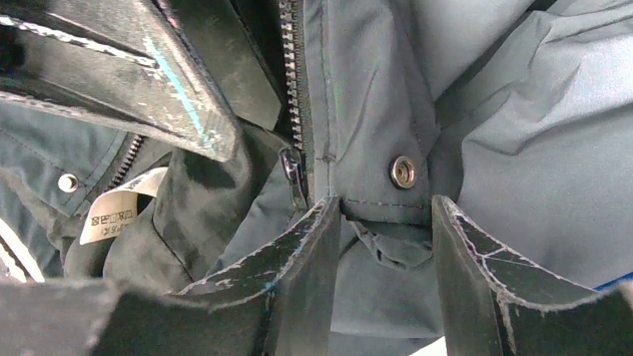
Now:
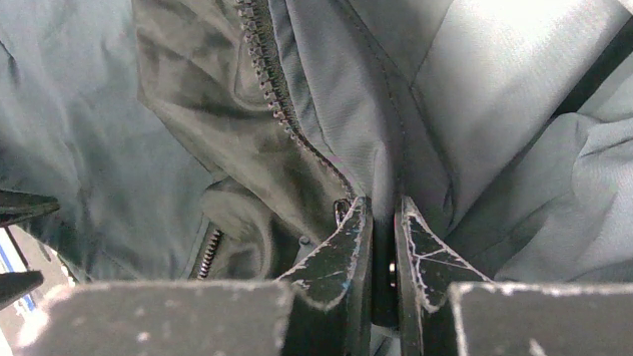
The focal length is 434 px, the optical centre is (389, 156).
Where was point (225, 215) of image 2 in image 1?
hidden
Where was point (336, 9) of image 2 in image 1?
out of view
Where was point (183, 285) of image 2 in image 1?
on the gripper
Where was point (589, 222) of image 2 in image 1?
[551, 91]
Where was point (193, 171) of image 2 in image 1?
hidden
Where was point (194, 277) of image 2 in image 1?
[116, 165]
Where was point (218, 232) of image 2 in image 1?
hidden
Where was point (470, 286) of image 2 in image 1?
on the gripper
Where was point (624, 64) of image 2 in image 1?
out of view
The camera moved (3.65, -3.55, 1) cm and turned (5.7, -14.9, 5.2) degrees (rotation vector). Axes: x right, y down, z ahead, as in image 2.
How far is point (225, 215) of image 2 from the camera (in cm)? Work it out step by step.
Same point in image 1: hidden, so can't triangulate
Depth by eye ≈ 21.4 cm
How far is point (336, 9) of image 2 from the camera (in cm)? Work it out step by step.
Same point in image 1: out of view, so can't triangulate
Depth by eye ≈ 14.4 cm
